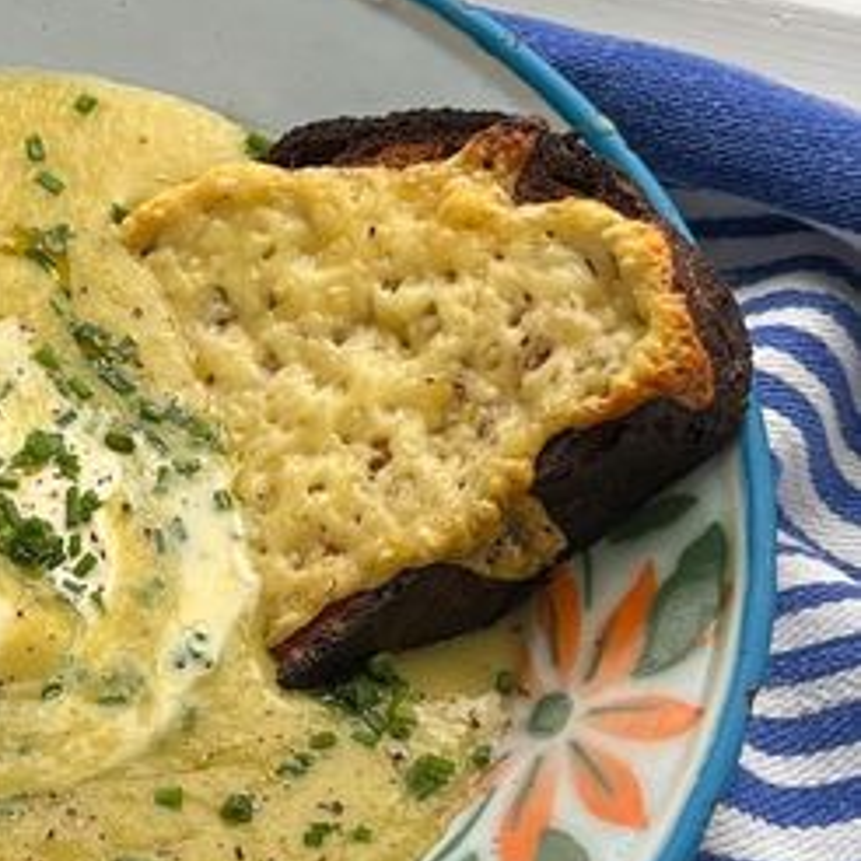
- the slice of cheese on toast located at (432,365) → pixel (453,57) length (cm): 5.9
- estimated depth of pixel (453,57) (cm): 64.5
- camera range to the slice of cheese on toast (cm): 62.0
- pixel (78,362) camera range (cm): 63.9
- Euclidean pixel (78,362)–pixel (533,369) (cm): 7.8
- camera-to-pixel (271,180) distance (cm): 63.5
- camera range to pixel (533,369) (cm): 61.2
